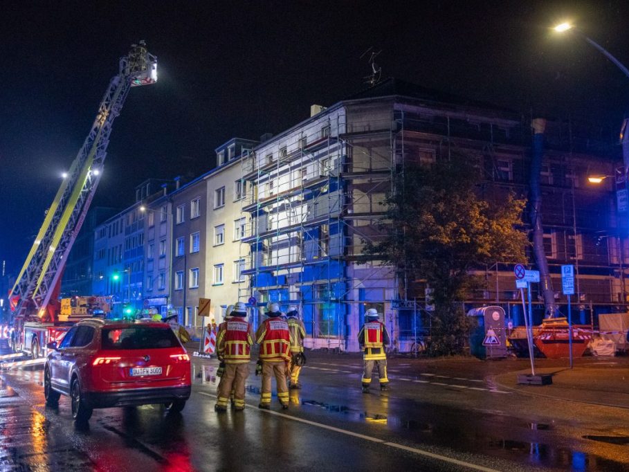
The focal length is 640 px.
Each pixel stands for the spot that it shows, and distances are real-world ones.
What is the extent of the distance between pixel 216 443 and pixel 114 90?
21748 mm

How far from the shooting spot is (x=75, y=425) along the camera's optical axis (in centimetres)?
933

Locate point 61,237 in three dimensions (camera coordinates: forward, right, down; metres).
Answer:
(25.63, -10.23, 0.04)

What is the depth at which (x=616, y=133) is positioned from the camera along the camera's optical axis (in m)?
36.7

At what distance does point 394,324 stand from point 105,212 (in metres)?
56.5

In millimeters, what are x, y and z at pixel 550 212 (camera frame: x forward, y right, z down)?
(33245, 12155, -1196)

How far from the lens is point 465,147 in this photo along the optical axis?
31.5 metres

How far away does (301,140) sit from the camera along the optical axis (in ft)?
113

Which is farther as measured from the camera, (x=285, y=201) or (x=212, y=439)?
(x=285, y=201)

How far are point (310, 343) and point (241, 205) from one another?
36.7 feet

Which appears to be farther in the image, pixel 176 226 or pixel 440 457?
pixel 176 226

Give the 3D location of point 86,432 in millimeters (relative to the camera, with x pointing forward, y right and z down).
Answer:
(8769, -3150, 2724)

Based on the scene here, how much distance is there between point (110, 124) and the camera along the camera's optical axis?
2610cm

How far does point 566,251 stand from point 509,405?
2366 cm

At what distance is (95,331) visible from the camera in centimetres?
993

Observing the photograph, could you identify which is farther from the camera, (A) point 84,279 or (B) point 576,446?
(A) point 84,279

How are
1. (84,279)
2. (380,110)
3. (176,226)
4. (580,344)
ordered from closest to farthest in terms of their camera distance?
(580,344) → (380,110) → (176,226) → (84,279)

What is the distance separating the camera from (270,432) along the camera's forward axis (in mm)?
8629

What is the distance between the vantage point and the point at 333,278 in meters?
30.7

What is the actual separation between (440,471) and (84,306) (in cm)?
2365

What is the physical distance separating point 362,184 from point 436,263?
6.90m

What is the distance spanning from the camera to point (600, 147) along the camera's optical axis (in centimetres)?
3549

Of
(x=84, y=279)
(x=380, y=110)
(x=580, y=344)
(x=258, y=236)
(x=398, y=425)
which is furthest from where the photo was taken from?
(x=84, y=279)
